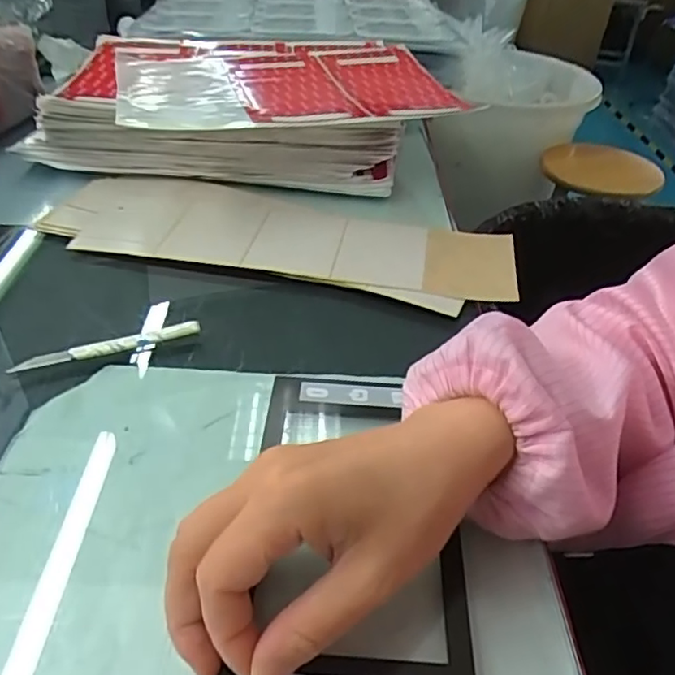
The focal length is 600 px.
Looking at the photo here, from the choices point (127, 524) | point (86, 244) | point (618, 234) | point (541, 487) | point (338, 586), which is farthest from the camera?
point (618, 234)

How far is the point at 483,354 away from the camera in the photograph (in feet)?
0.856

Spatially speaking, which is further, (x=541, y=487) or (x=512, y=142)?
(x=512, y=142)

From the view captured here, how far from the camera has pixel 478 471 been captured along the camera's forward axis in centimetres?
23.7

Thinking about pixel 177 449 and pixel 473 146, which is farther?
pixel 473 146

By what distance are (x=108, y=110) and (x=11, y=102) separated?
191 mm

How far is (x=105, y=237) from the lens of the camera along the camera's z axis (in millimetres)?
465

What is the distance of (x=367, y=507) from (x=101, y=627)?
0.128 meters

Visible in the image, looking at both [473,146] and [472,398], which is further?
[473,146]

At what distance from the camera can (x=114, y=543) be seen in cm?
28.1

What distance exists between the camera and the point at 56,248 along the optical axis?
1.517 feet

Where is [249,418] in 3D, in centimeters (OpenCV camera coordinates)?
(-4.9, 4.6, 33.8)

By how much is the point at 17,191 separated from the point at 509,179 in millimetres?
1381

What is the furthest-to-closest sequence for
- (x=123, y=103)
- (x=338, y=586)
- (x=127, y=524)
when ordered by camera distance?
(x=123, y=103), (x=127, y=524), (x=338, y=586)

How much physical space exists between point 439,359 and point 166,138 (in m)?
0.361

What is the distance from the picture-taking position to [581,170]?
163.9cm

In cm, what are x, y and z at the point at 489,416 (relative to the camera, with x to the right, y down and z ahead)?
(6.4, 3.3, 25.3)

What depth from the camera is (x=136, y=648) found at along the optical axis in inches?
9.55

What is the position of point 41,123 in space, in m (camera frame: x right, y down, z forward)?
(-0.250, -0.181, 0.512)

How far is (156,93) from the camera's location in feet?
1.794

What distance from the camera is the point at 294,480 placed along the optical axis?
0.213 m

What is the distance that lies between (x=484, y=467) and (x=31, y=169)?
49.7cm

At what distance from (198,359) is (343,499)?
0.190m
